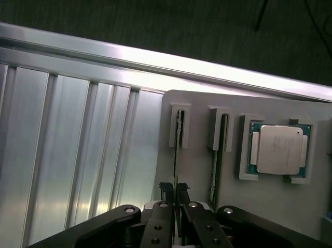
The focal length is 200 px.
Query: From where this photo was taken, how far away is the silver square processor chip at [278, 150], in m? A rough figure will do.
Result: 0.17 m
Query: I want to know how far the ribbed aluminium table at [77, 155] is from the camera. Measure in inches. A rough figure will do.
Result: 8 in
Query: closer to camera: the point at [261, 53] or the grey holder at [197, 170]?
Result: the grey holder at [197, 170]
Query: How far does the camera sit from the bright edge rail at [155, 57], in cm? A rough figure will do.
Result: 19 cm
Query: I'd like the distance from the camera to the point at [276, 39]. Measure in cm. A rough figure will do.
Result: 102 cm
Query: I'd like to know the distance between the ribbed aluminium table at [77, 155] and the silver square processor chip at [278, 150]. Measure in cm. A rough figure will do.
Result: 18 cm
